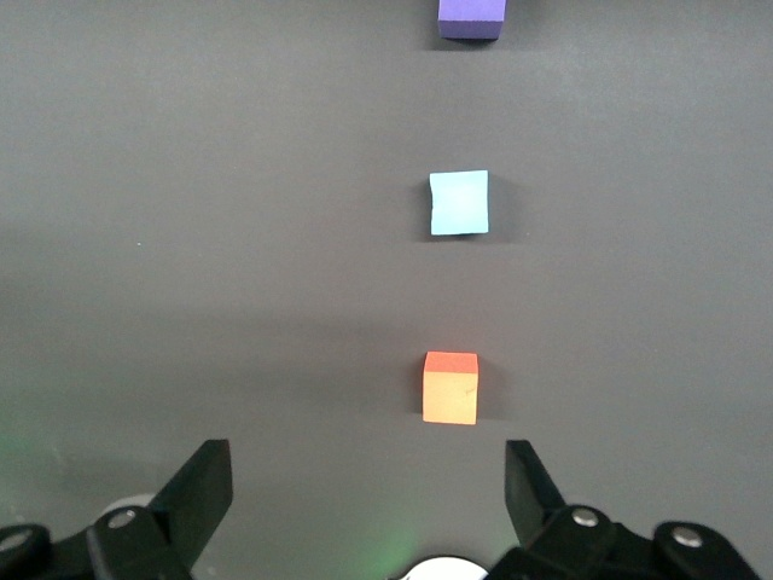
viewer distance to the purple block @ (471,18) = 17.0 inches
the orange block @ (452,389) - width = 2.4 inches
Euclidean the orange block @ (452,389)–the blue block @ (459,202) = 8.1 inches
gripper opening for the blue block @ (459,202) = 2.3 inches
